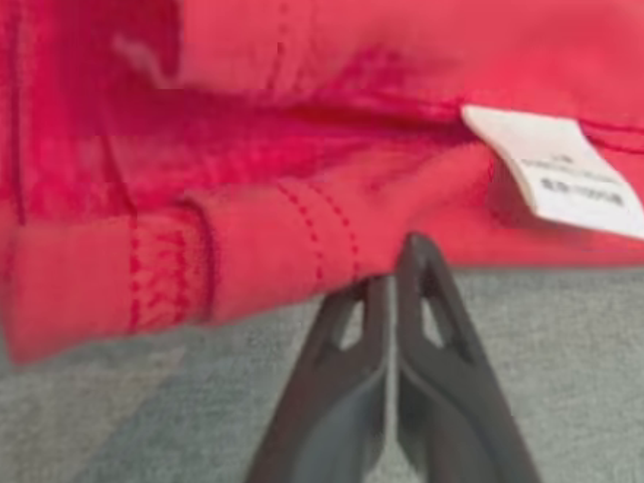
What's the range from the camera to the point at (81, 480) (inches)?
Approx. 4.5in
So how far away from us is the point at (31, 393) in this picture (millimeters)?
Approx. 111mm
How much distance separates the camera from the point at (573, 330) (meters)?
Approx. 0.177m
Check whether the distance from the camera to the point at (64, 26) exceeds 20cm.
No
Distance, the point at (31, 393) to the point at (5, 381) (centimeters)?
Approx. 0.4cm
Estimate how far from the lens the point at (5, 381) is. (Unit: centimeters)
Approx. 10.9cm
